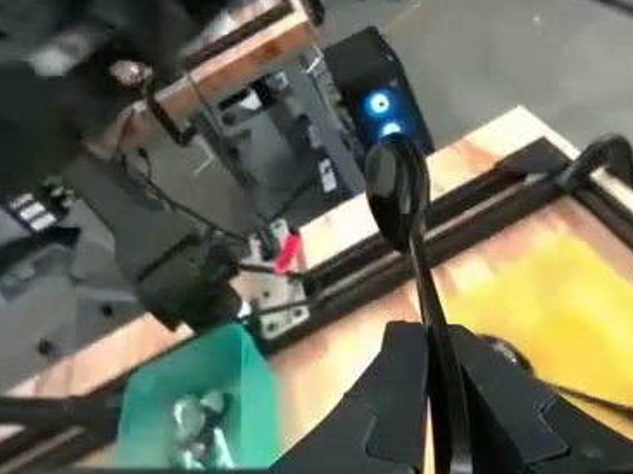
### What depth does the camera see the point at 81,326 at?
2.507 m

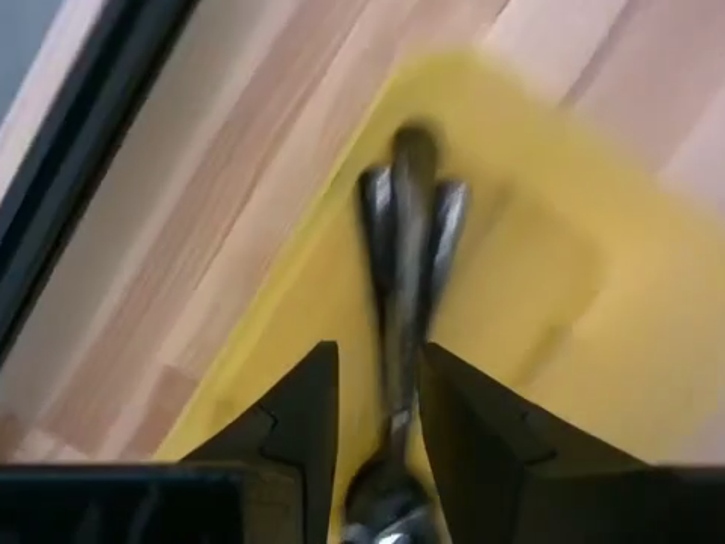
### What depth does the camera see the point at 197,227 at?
0.189 m

